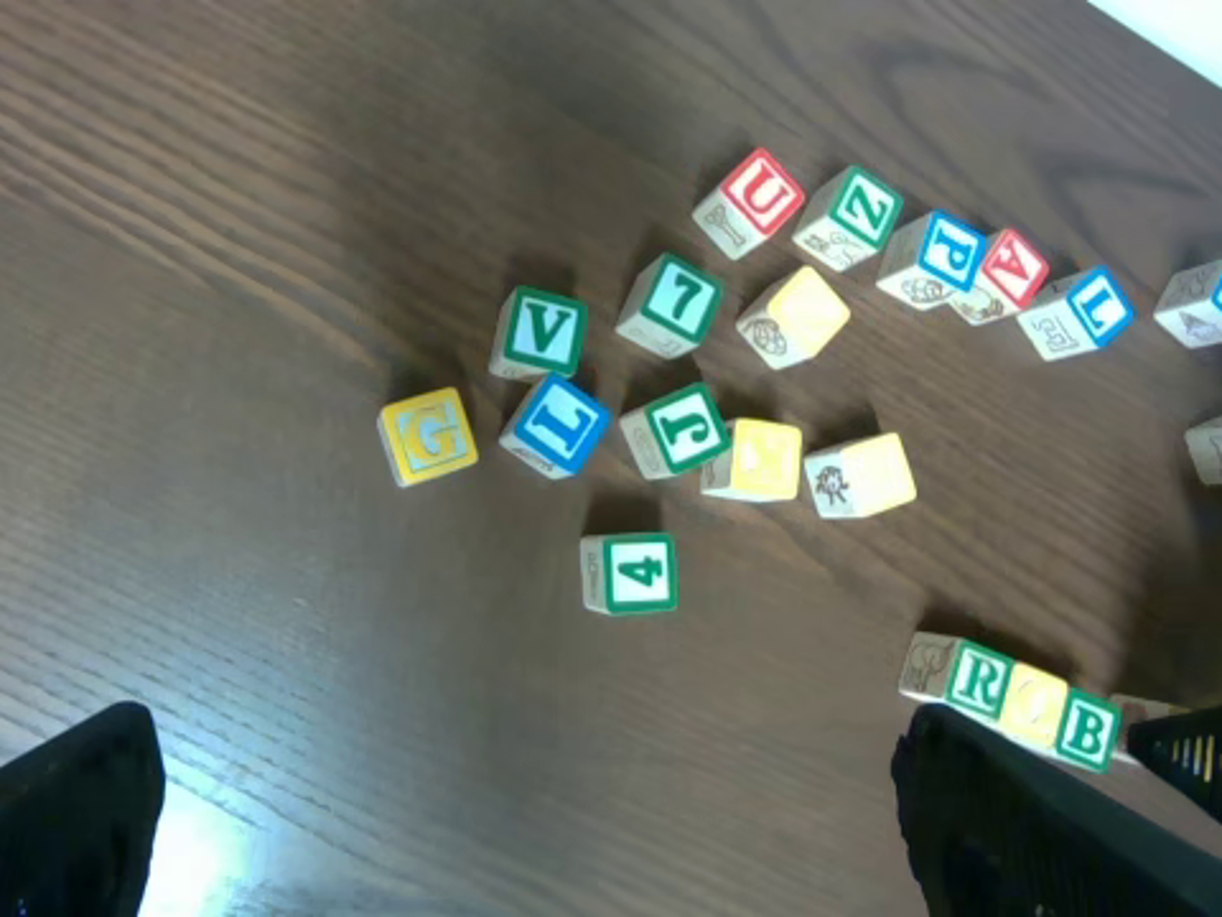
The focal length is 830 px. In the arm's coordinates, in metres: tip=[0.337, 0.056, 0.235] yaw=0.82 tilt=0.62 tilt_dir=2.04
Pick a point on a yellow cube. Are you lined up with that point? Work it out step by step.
Yellow cube: pixel (428, 444)
Where the gripper would land if lowered vertically: (371, 614)
Offset right in the image ≈ 0.017 m
Offset up in the image ≈ 0.065 m
Image right, in the arm's axes = (cos(yaw), sin(yaw)) = (cos(0.82), sin(0.82)) = (0.682, 0.731)
Image up, in the arm's axes = (-sin(yaw), cos(yaw)) = (-0.731, 0.682)
Move = offset right · image right + offset up · image up = 0.017 · (0.682, 0.731) + 0.065 · (-0.731, 0.682) = (-0.036, 0.057) m
New position = tip + move = (0.337, 0.056) + (-0.036, 0.057) = (0.301, 0.113) m
Length of the move = √((-0.036)² + 0.057²) = 0.067 m
Lined up (within 0.02 m)? 0.067 ≥ 0.02, so no
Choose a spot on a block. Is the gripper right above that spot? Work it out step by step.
Block: pixel (757, 199)
Where the gripper would land if lowered vertically: (371, 614)
Offset right in the image ≈ 0.153 m
Offset up in the image ≈ 0.176 m
Image right, in the arm's axes = (cos(yaw), sin(yaw)) = (cos(0.82), sin(0.82)) = (0.682, 0.731)
Image up, in the arm's axes = (-sin(yaw), cos(yaw)) = (-0.731, 0.682)
Move = offset right · image right + offset up · image up = 0.153 · (0.682, 0.731) + 0.176 · (-0.731, 0.682) = (-0.024, 0.232) m
New position = tip + move = (0.337, 0.056) + (-0.024, 0.232) = (0.313, 0.288) m
Length of the move = √((-0.024)² + 0.232²) = 0.233 m
Lined up (within 0.02 m)? 0.233 ≥ 0.02, so no
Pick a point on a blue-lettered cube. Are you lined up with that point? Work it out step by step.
Blue-lettered cube: pixel (553, 434)
Where the gripper would land if lowered vertically: (371, 614)
Offset right in the image ≈ 0.065 m
Offset up in the image ≈ 0.071 m
Image right, in the arm's axes = (cos(yaw), sin(yaw)) = (cos(0.82), sin(0.82)) = (0.682, 0.731)
Image up, in the arm's axes = (-sin(yaw), cos(yaw)) = (-0.731, 0.682)
Move = offset right · image right + offset up · image up = 0.065 · (0.682, 0.731) + 0.071 · (-0.731, 0.682) = (-0.008, 0.096) m
New position = tip + move = (0.337, 0.056) + (-0.008, 0.096) = (0.329, 0.152) m
Length of the move = √((-0.008)² + 0.096²) = 0.096 m
Lined up (within 0.02 m)? 0.096 ≥ 0.02, so no
